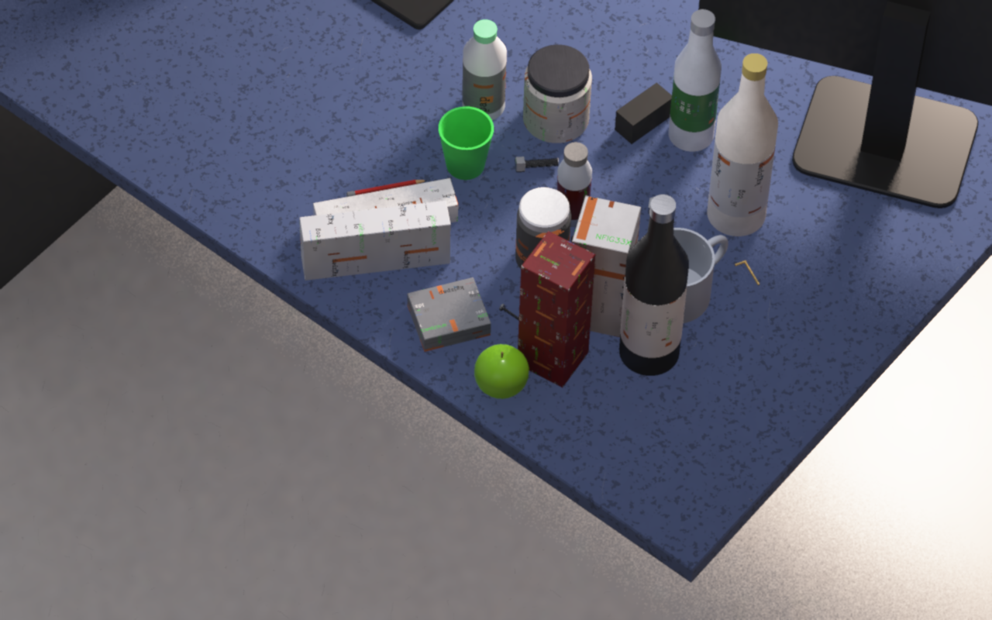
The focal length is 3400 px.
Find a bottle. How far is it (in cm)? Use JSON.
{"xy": [696, 87], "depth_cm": 432.7}
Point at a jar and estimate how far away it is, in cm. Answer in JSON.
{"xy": [557, 94], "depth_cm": 435.4}
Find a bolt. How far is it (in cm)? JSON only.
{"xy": [534, 163], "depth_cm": 440.2}
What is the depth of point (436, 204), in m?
4.27
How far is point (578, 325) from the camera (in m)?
4.15
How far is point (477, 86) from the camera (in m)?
4.40
